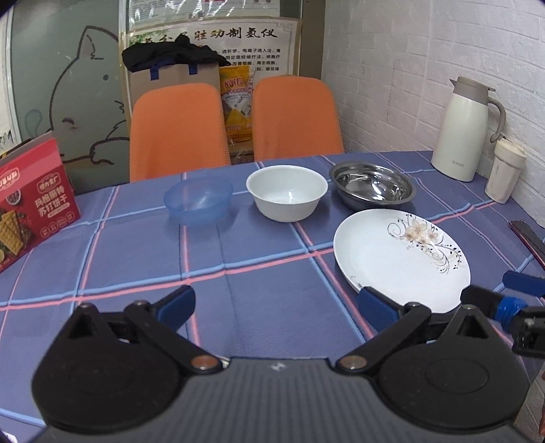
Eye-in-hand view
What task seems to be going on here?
A robot seems to be handling or arranging dishes on a table.

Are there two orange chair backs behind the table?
Yes, two orange chair backs are behind the table.

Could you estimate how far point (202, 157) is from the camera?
Around 32.6 inches.

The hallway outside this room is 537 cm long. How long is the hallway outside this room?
537 cm

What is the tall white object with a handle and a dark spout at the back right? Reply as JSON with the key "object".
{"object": "jug"}

